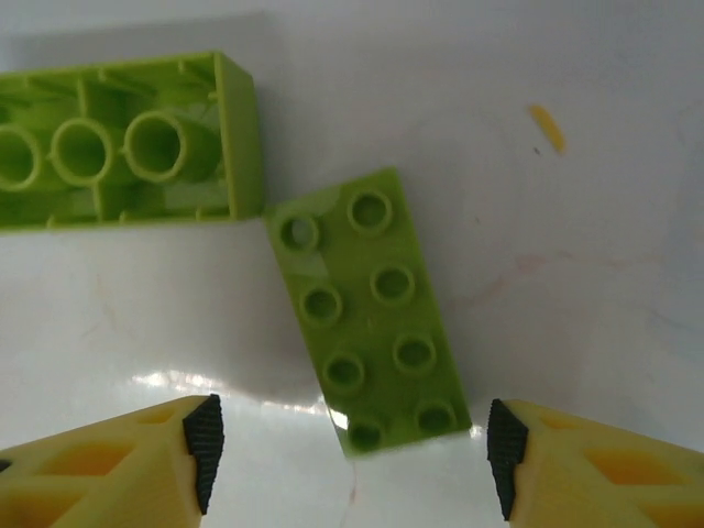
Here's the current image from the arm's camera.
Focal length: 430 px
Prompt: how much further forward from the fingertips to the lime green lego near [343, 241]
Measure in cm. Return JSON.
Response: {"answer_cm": 1.8}

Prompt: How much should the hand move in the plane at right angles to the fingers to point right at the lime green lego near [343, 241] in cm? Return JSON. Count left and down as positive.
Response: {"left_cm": 0.3, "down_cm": -3.4}

